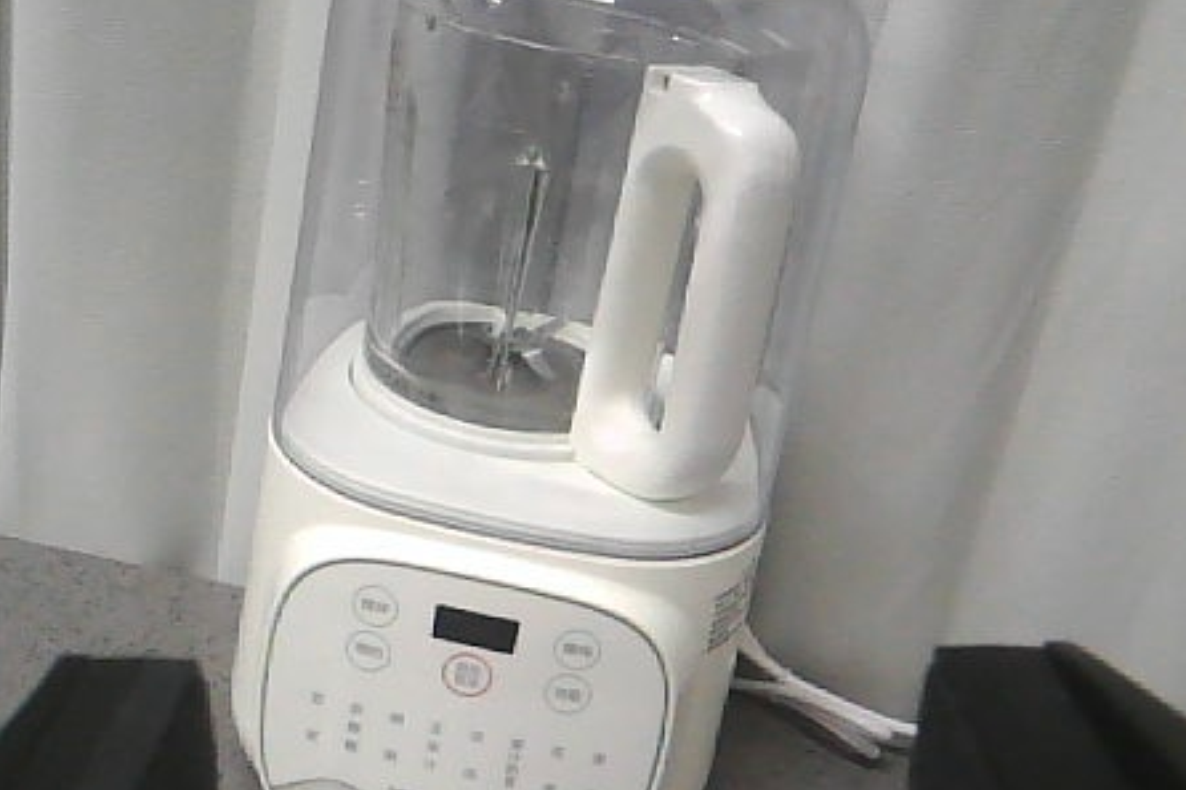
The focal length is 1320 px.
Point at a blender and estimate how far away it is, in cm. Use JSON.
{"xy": [522, 464], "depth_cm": 48.6}
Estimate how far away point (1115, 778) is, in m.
0.091
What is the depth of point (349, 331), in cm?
55.2
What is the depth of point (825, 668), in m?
0.673
